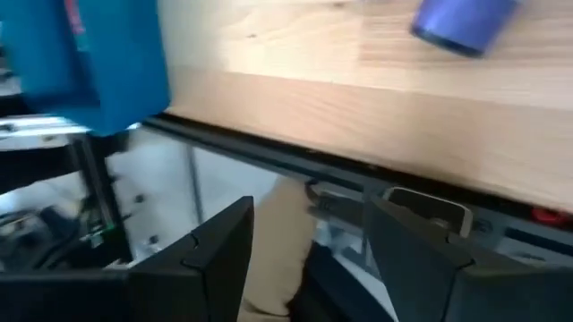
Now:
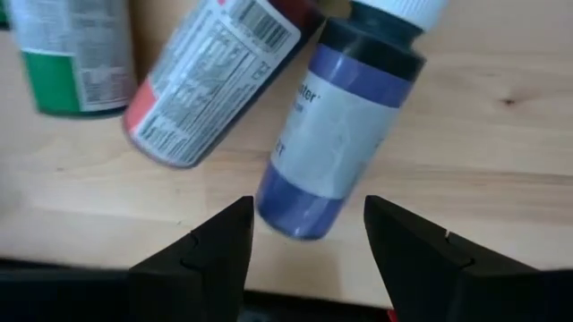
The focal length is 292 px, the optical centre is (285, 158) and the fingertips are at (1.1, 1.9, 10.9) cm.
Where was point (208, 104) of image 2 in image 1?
out of view
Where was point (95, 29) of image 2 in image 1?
out of view
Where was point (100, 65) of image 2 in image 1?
out of view
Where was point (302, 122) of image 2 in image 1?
out of view
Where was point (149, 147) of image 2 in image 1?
out of view
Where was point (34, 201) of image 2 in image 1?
[230, 67]
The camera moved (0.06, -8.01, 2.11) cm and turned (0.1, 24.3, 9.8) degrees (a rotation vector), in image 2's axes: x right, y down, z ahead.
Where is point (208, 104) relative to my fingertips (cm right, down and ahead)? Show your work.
Match in image 1: out of view, so can't triangulate
Estimated depth ≈ 9.2 cm
Right of the camera = (x - centre x) · depth / focal length = (208 - 285) · 9.2 / 292 = -2.4 cm
Down from the camera = (y - centre y) · depth / focal length = (104 - 158) · 9.2 / 292 = -1.7 cm
Offset = (right, down, depth) - fingertips = (-2.4, -1.7, 9.2) - (1.1, 1.9, 10.9) = (-3.5, -3.6, -1.7) cm
Between the fingers? no
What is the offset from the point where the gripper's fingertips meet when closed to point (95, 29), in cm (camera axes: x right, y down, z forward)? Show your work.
Match in image 1: out of view, so can't triangulate
Estimated depth ≈ 9.5 cm
Right of the camera = (x - centre x) · depth / focal length = (95 - 285) · 9.5 / 292 = -6.2 cm
Down from the camera = (y - centre y) · depth / focal length = (29 - 158) · 9.5 / 292 = -4.2 cm
Offset = (right, down, depth) - fingertips = (-6.2, -4.2, 9.5) - (1.1, 1.9, 10.9) = (-7.3, -6.1, -1.4) cm
Between the fingers? no
